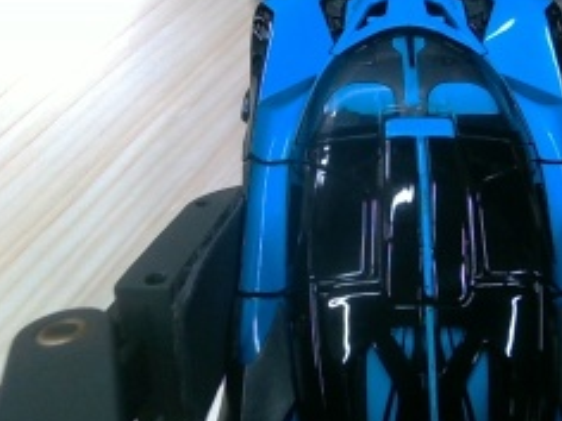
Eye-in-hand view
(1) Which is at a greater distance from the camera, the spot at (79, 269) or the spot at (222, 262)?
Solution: the spot at (79, 269)
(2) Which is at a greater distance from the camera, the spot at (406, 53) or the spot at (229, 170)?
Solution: the spot at (229, 170)
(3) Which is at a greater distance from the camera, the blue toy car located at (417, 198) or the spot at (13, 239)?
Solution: the spot at (13, 239)
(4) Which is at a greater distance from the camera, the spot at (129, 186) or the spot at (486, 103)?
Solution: the spot at (129, 186)
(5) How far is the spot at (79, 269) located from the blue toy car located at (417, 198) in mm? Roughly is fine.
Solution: about 130 mm
